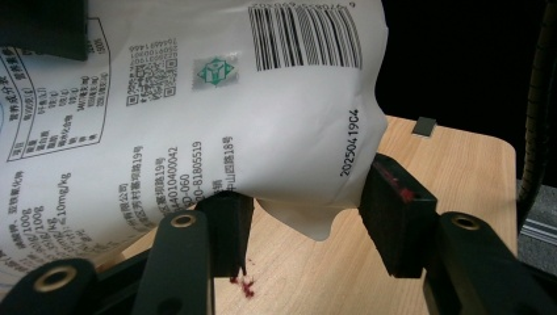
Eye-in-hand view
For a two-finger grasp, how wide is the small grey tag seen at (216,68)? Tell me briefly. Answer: The small grey tag seen at (216,68) is roughly 12 mm across.
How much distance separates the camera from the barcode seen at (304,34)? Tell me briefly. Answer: The barcode seen at (304,34) appears at a camera distance of 77 mm.
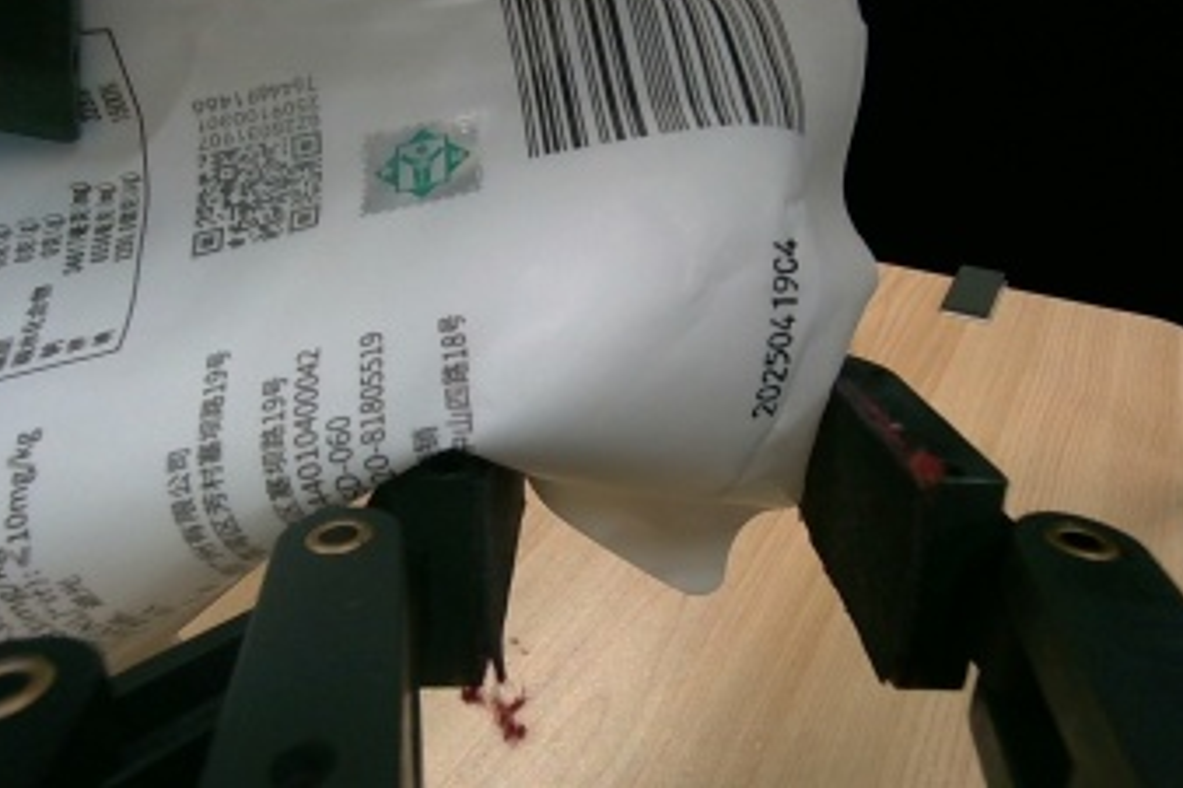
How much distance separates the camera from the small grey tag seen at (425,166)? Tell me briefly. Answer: The small grey tag seen at (425,166) appears at a camera distance of 78 mm.
